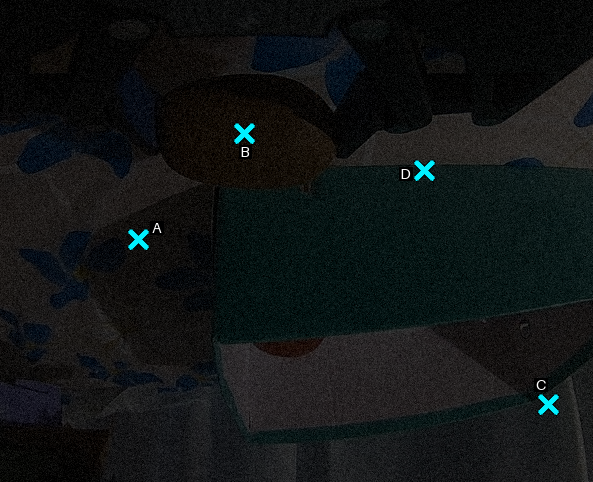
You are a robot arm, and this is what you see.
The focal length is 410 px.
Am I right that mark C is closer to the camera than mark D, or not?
no
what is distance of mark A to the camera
27 cm
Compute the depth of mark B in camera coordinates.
12 cm
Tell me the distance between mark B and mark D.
15 cm
